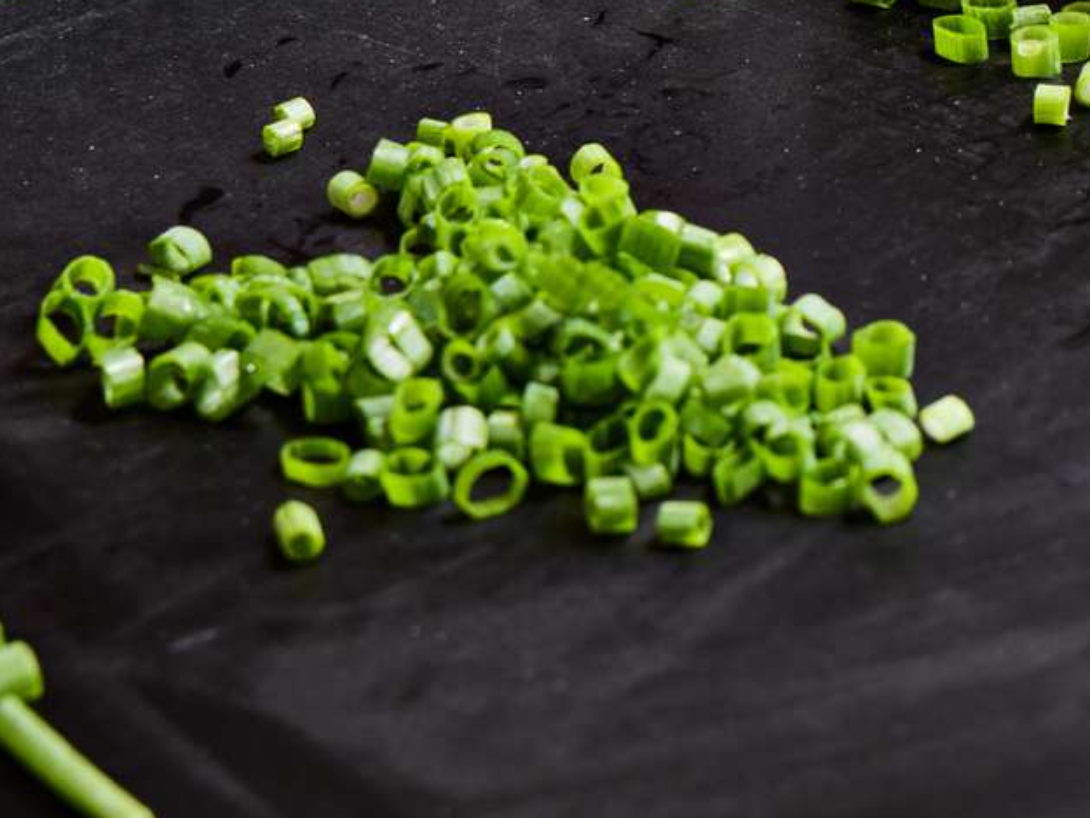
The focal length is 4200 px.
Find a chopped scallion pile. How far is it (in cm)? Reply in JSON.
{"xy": [524, 347], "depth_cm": 66.4}
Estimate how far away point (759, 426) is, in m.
0.65
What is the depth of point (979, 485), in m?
0.64
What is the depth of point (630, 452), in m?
0.65
